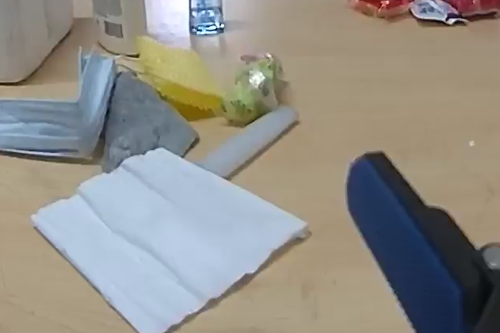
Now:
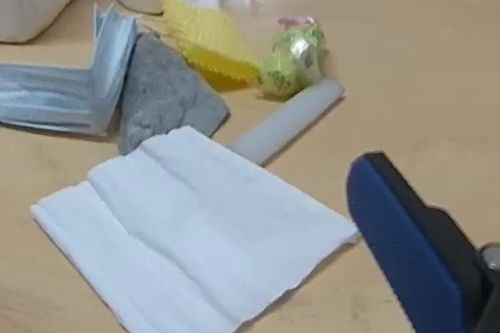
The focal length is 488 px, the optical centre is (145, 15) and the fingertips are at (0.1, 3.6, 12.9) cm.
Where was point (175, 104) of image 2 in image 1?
[150, 131]
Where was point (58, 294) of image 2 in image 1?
[55, 283]
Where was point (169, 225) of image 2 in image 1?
[147, 226]
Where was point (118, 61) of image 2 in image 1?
[101, 96]
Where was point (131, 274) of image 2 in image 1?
[117, 265]
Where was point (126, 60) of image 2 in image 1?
[108, 95]
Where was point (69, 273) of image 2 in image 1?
[64, 266]
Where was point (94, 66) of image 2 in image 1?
[81, 100]
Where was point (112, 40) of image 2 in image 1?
[96, 78]
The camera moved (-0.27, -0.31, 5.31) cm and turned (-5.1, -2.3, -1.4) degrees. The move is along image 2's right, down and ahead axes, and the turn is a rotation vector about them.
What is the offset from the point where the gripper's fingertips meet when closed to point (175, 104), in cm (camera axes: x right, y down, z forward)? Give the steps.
Match in image 1: (150, 131)
Lens distortion: too large to triangulate
Estimated depth ≈ 30.6 cm
Right of the camera = (x − centre x) × depth / focal length = (175 − 145) × 30.6 / 488 = 1.9 cm
Down from the camera = (y − centre y) × depth / focal length = (104 − 15) × 30.6 / 488 = 5.6 cm
Offset = (right, down, depth) − fingertips = (1.9, 5.6, 30.6) − (0.1, 3.6, 12.9) = (1.8, 2.0, 17.7) cm
Is that point where the fingertips would close? no
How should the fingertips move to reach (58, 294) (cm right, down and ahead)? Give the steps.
Match in image 1: (55, 283)
Lens distortion: large, but it mostly cancels out here
With the camera's turn undone = (55, 283) rotated by (5.1, 2.3, 1.4) degrees = (73, 226)
Parallax in y = 226 − 294 = -68 px
Pixels from centre = 226 − 15 = 211 px
Depth = (focal length × move down − pixels from centre × move ahead) / parallax = (488 × (-0.31) − 211 × 5.31) / (-68) = (-151.28 − 1120.41) / (-68) = -1271.69 / (-68) = 18.7 cm
Right of the camera ≈ -3.8 cm
Down from the camera ≈ 12.3 cm
Offset = (right, down, depth) − fingertips = (-3.8, 12.3, 18.7) − (0.1, 3.6, 12.9) = (-3.9, 8.7, 5.8) cm
Is that point where the fingertips would close? no
